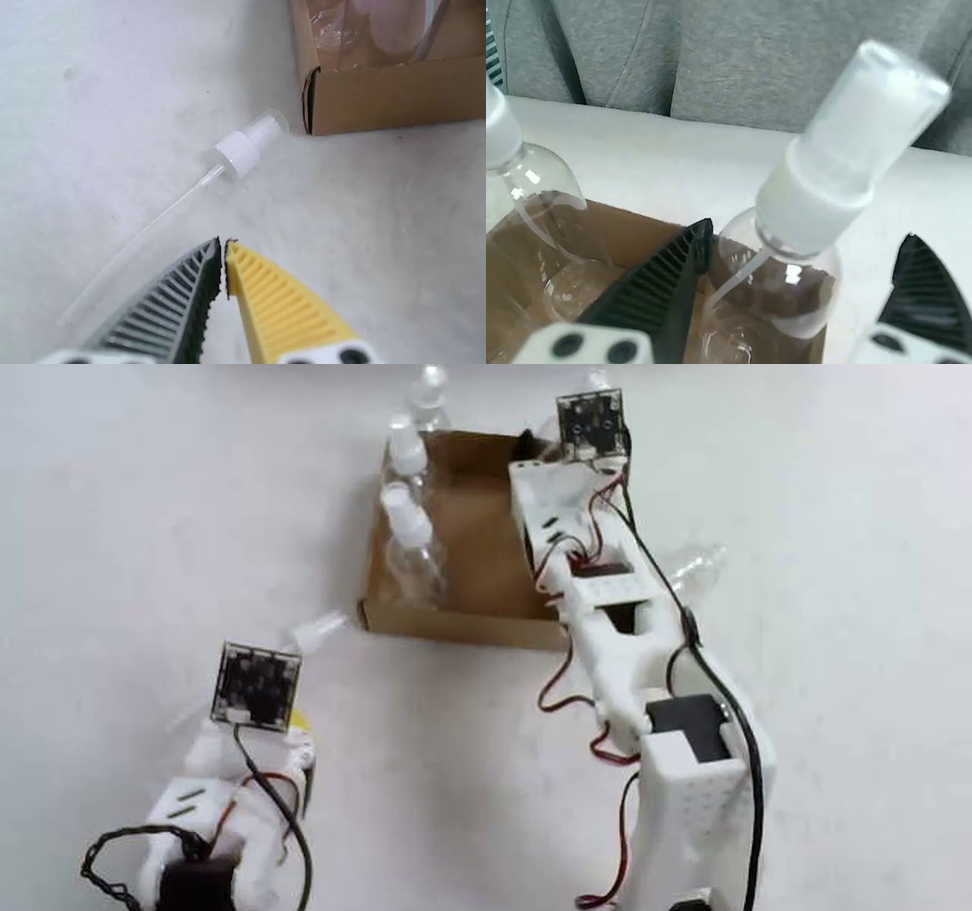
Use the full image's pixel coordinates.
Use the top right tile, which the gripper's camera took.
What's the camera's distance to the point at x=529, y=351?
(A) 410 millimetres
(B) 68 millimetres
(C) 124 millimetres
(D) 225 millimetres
B
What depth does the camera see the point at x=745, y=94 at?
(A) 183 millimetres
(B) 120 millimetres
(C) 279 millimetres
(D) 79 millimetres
C
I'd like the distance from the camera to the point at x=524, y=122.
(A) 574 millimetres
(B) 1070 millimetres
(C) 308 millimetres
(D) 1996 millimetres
C
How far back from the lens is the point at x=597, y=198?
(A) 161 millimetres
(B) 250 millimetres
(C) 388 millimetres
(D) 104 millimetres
B
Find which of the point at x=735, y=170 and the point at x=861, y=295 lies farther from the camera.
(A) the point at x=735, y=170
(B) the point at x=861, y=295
A
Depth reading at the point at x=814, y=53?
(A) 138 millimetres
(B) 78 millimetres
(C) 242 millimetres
C
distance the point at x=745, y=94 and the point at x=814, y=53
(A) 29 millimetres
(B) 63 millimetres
B
